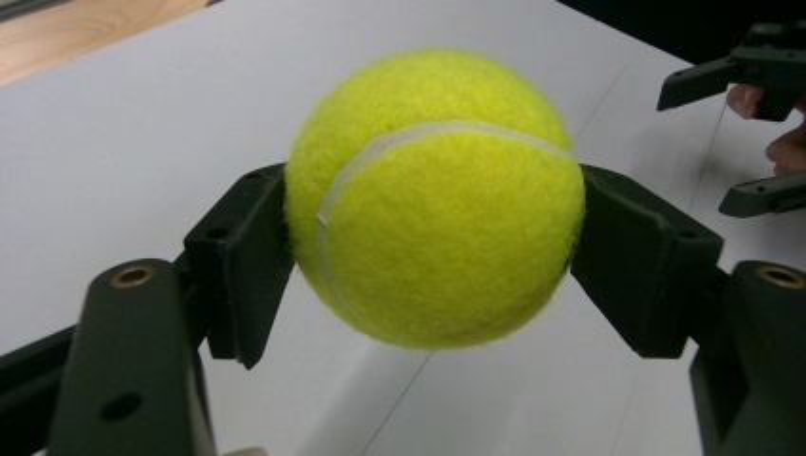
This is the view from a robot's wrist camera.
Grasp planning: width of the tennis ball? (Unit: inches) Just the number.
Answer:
2.5
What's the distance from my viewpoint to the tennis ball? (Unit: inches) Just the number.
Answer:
3.0
